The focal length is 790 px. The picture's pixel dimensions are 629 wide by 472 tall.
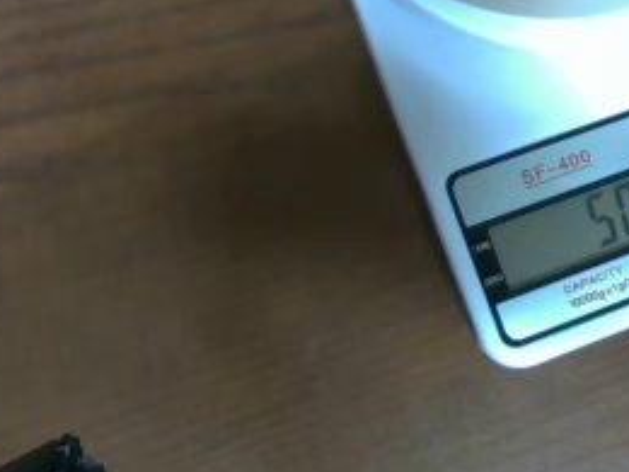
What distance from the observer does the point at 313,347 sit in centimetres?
25.0

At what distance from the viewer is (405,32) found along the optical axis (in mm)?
244

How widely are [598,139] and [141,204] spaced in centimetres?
14.7

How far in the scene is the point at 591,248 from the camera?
8.92 inches

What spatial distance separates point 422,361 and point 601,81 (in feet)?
0.340

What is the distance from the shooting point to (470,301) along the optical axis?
229 millimetres

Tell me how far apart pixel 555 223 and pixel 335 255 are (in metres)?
0.071

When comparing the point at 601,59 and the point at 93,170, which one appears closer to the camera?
the point at 601,59

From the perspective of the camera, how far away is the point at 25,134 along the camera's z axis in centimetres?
27.9

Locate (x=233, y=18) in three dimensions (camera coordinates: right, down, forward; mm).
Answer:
(-26, -75, 278)

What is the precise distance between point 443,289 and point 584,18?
0.305ft

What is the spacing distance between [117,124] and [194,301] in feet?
0.214

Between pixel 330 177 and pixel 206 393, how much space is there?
77mm

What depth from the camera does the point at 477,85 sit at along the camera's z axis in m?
0.237

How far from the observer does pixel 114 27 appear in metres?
0.283

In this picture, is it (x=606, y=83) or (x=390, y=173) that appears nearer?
(x=606, y=83)

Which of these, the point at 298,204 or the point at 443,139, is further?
the point at 298,204

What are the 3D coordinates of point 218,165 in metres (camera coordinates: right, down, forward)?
(-0.030, -0.023, 0.267)

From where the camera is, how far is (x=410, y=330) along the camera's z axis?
0.246 meters

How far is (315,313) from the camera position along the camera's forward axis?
0.826ft

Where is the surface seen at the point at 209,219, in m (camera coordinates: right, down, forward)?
(-0.032, -0.006, 0.263)
